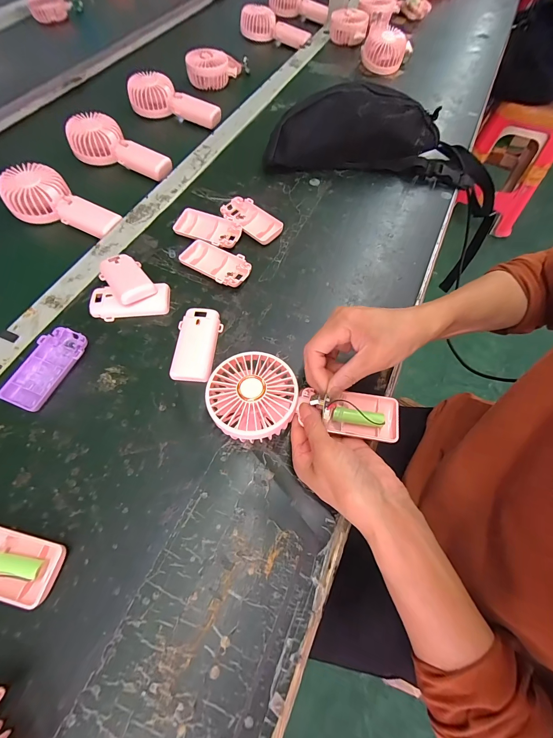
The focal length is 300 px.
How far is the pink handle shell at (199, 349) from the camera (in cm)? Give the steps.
Endpoints: (204, 308), (190, 382)
Actual size ~ 8.7 cm
Apparent size = sqrt((204 - 190)**2 + (382 - 308)**2) = 75 px
Depth = focal length * actual size / apparent size = 300 * 8.7 / 75 = 34.8 cm
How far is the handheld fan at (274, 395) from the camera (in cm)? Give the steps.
Endpoints: (204, 401), (398, 402)
Actual size ~ 18.6 cm
Apparent size = sqrt((398 - 204)**2 + (402 - 401)**2) = 194 px
Depth = focal length * actual size / apparent size = 300 * 18.6 / 194 = 28.8 cm
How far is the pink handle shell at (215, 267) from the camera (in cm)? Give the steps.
Endpoints: (182, 252), (248, 276)
Actual size ~ 9.5 cm
Apparent size = sqrt((248 - 182)**2 + (276 - 252)**2) = 70 px
Depth = focal length * actual size / apparent size = 300 * 9.5 / 70 = 40.7 cm
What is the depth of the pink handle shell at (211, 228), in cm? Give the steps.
Endpoints: (177, 219), (240, 238)
Actual size ~ 9.4 cm
Apparent size = sqrt((240 - 177)**2 + (238 - 219)**2) = 66 px
Depth = focal length * actual size / apparent size = 300 * 9.4 / 66 = 42.7 cm
